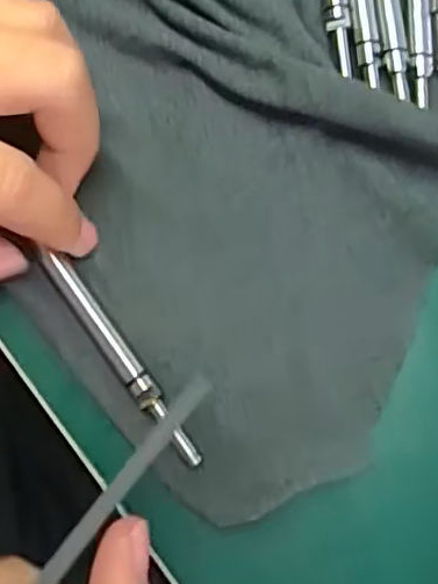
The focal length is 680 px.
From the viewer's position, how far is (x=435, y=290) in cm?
36.1

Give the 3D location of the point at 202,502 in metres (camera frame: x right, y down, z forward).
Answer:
(-0.004, 0.052, 0.195)

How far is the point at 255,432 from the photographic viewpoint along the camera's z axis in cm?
19.9

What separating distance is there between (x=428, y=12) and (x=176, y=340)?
12.8 cm

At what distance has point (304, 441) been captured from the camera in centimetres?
19.9

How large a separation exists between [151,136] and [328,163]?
0.179 ft

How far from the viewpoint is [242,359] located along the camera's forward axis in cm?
20.2

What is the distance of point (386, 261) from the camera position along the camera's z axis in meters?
0.203

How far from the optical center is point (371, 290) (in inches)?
8.01

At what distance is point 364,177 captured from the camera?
0.670 feet

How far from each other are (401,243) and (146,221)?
7.5cm

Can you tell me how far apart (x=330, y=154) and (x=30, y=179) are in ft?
0.298

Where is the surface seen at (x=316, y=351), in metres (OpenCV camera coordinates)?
(0.028, 0.015, 0.203)

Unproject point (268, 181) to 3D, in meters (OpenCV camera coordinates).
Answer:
(0.015, -0.033, 0.202)

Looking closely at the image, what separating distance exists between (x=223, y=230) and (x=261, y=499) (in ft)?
0.233

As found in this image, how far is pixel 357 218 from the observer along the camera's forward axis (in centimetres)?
20.4

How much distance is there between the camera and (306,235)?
0.669 ft

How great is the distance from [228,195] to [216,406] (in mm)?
59
